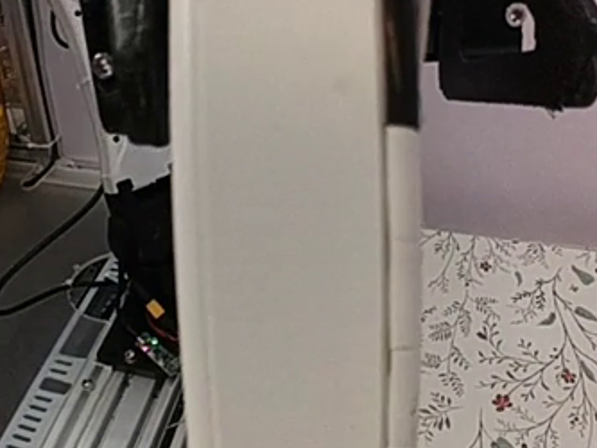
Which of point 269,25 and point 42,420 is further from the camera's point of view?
point 42,420

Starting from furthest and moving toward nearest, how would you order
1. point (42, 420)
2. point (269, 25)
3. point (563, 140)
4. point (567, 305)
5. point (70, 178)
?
point (70, 178)
point (563, 140)
point (567, 305)
point (42, 420)
point (269, 25)

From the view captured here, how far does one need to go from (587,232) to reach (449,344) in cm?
29.1

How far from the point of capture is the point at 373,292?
0.06 m

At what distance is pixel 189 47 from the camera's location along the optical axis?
0.06 m

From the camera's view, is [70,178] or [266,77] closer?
[266,77]

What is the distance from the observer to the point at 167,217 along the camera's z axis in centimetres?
49.3

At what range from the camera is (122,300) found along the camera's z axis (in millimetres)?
576

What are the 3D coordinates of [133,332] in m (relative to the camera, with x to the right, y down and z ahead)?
(-0.150, 0.100, 0.541)

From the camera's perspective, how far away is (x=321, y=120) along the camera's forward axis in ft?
0.20

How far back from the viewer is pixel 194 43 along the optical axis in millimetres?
60

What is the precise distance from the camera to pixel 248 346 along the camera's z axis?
63mm

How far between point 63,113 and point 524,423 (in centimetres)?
64.7

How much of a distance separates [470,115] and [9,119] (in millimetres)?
598

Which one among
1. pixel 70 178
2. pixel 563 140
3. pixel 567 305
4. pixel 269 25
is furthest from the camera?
pixel 70 178

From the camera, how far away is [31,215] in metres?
0.70

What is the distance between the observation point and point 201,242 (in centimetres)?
6.3

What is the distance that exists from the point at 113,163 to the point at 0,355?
22.8 centimetres

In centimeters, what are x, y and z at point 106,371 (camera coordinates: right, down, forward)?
(-17.2, 13.5, 52.4)

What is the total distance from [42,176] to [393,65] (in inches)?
30.94

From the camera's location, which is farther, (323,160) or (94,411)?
(94,411)

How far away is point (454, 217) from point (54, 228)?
18.99 inches

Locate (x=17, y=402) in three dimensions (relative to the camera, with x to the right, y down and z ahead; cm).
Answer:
(-24.9, 16.3, 49.2)
